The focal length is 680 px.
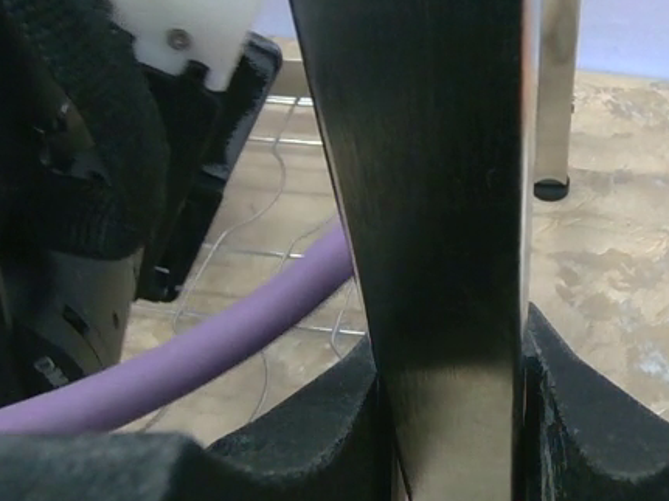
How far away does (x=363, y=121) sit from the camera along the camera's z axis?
63 millimetres

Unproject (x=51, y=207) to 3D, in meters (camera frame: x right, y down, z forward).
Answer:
(-0.044, -0.007, 0.119)

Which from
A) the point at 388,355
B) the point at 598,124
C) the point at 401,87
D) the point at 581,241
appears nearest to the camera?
the point at 401,87

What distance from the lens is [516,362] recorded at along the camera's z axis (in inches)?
3.30

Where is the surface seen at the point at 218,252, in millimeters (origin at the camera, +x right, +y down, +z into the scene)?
(-66, 1, 417)

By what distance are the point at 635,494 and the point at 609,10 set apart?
494 mm

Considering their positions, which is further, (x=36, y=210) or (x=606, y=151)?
(x=606, y=151)

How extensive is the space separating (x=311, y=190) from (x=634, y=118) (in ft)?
0.72

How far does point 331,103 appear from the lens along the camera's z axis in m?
0.06

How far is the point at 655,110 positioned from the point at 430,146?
16.77 inches

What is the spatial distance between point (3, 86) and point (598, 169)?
365mm

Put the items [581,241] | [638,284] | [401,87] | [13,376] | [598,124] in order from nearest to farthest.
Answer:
1. [401,87]
2. [13,376]
3. [638,284]
4. [581,241]
5. [598,124]

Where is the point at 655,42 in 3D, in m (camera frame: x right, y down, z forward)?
(0.234, -0.154, 0.459)

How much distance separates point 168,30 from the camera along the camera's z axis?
186 millimetres

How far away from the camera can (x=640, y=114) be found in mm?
426

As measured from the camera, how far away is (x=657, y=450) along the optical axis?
0.214ft

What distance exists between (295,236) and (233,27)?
23.2cm

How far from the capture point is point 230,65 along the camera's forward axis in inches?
7.67

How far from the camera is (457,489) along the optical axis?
0.365ft

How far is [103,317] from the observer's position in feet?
0.43

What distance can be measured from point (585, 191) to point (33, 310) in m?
0.34

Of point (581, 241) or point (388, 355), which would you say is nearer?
point (388, 355)

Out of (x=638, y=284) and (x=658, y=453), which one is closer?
(x=658, y=453)
